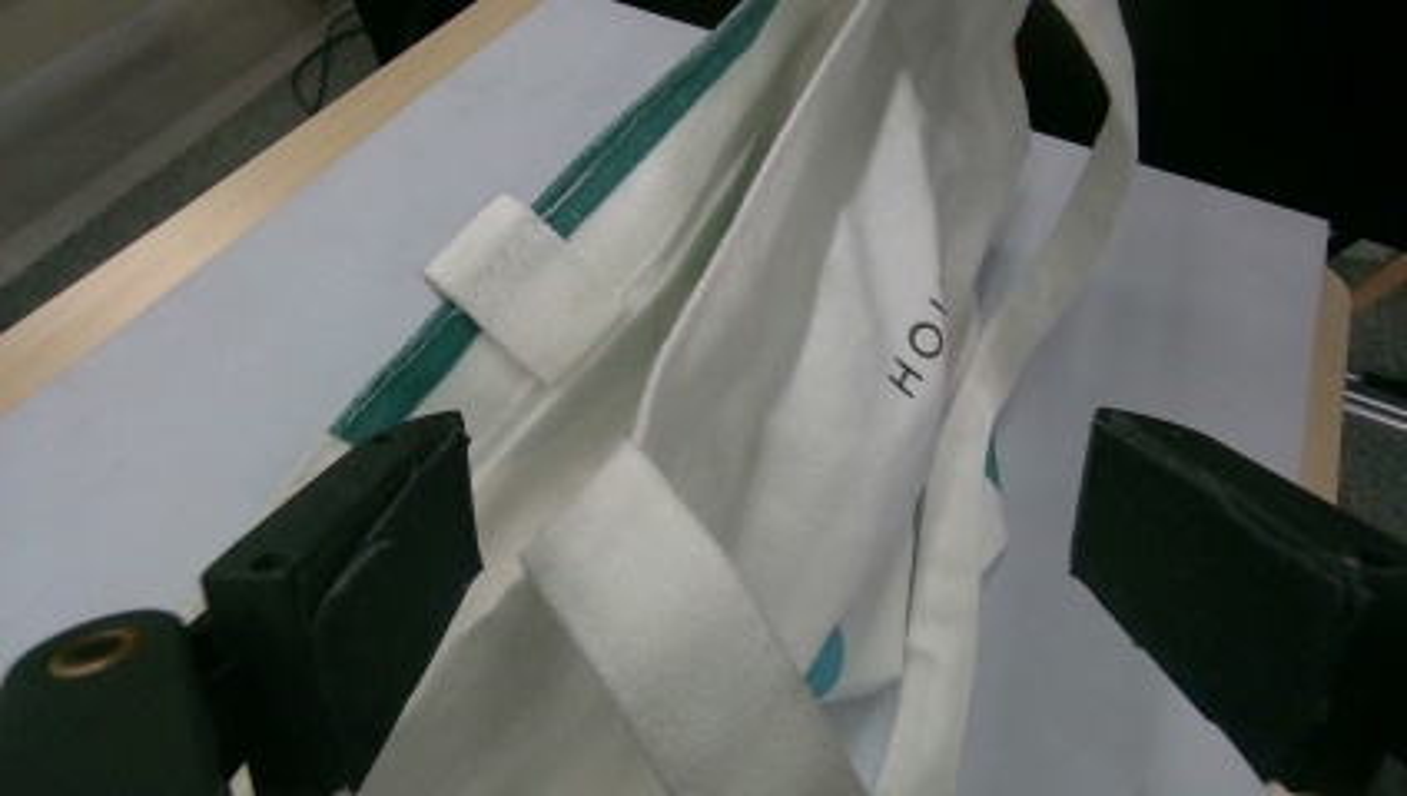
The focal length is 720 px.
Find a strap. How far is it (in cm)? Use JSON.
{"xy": [638, 582], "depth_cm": 8.2}
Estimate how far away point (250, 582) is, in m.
0.058
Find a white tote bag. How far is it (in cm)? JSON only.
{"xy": [711, 353], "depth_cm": 12.2}
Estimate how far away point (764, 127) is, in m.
0.172
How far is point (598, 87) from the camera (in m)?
0.444
